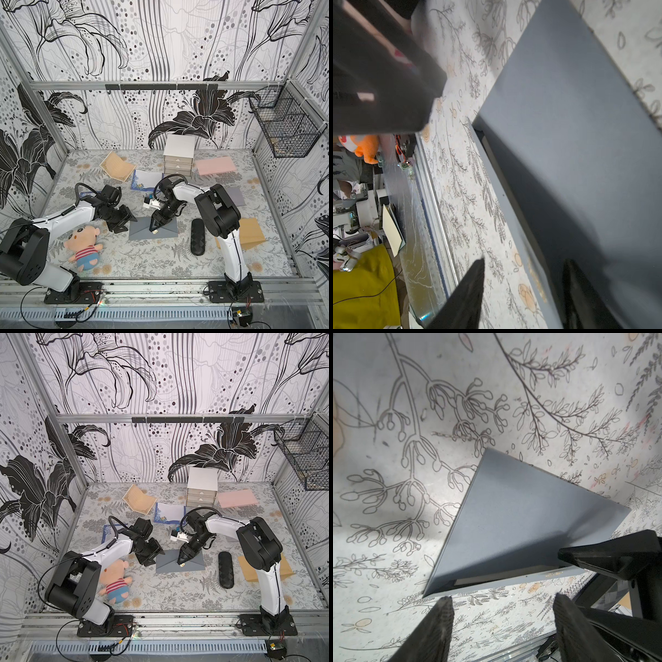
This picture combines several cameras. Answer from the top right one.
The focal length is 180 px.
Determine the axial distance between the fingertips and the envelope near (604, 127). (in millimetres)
Roughly 16 mm.
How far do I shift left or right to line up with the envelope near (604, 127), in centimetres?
That's 3 cm right.
